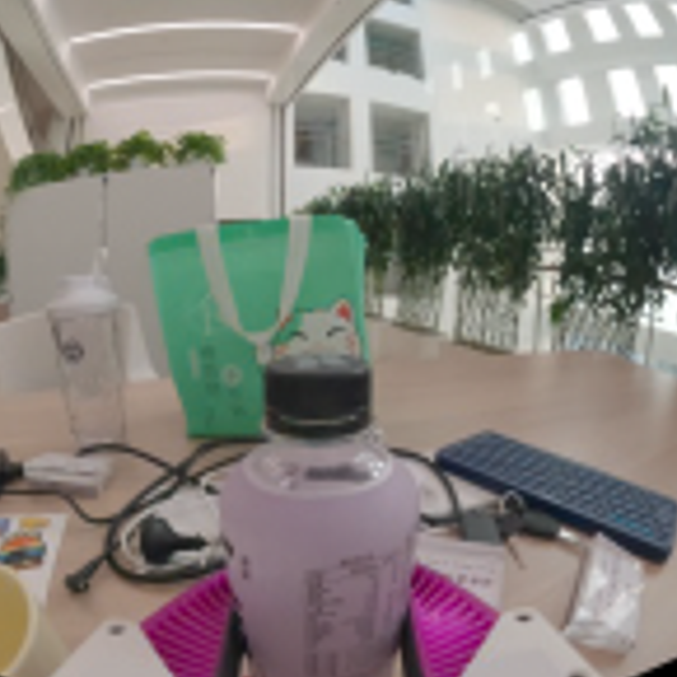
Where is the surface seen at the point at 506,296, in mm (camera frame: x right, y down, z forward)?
(1257, -350, 2885)

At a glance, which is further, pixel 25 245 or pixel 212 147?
pixel 212 147

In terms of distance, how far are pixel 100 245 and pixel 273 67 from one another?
478.2cm

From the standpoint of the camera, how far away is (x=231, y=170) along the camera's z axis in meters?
5.771

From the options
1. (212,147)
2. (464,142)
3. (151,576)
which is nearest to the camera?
(151,576)

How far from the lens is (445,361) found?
3.106ft

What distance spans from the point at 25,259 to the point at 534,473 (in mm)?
3087

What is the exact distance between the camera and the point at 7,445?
41.3 cm

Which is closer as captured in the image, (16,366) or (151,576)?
(151,576)

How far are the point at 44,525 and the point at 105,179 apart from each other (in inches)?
111.00

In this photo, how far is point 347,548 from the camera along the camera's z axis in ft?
0.260

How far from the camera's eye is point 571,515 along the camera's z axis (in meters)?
0.292

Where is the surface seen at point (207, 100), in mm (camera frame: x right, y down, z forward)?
(-2014, -3976, 5536)

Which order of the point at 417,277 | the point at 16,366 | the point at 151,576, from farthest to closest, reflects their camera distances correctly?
the point at 417,277 > the point at 16,366 > the point at 151,576

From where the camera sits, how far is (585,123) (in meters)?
3.175

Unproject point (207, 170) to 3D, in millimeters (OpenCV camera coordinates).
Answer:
(-896, -1225, 2620)

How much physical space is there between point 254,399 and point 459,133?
5.437 m

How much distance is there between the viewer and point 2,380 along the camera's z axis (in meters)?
0.700

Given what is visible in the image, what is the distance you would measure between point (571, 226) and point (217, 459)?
2.636m

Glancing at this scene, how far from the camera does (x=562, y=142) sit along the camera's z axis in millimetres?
3519

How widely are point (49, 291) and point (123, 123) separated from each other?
14.828ft

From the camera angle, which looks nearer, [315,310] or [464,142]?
[315,310]

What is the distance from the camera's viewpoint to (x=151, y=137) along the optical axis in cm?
258.5
